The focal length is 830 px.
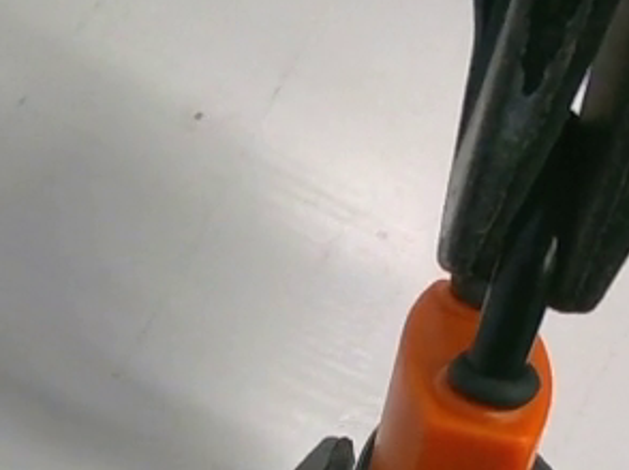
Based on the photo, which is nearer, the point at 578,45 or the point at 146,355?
the point at 578,45

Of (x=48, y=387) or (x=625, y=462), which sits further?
(x=625, y=462)

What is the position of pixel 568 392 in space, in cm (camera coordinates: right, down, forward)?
(6.9, 4.2, 21.7)

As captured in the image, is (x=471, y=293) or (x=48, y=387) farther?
(x=48, y=387)

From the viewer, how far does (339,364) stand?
0.201 metres

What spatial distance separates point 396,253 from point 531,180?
0.449ft

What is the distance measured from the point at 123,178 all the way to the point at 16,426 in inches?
2.45

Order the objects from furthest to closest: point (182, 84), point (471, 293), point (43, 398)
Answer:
point (182, 84)
point (43, 398)
point (471, 293)

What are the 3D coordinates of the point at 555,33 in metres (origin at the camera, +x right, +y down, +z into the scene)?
(0.021, -0.017, 0.073)

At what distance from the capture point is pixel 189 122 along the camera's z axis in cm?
21.8

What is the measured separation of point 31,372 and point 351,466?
83 millimetres

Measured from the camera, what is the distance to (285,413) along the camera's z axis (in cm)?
19.2

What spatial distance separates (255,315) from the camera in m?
0.200

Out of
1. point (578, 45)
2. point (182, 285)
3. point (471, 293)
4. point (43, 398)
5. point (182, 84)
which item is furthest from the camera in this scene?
point (182, 84)

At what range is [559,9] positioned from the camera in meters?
0.071

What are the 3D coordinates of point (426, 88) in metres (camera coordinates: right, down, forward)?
(0.033, -0.042, 0.247)

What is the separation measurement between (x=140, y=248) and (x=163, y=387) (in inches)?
1.30

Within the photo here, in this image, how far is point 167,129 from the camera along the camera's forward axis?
8.46 inches

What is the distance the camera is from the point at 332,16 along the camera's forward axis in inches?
9.74

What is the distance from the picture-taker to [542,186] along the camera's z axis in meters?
0.085

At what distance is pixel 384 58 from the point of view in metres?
0.247

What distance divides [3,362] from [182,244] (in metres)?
0.047
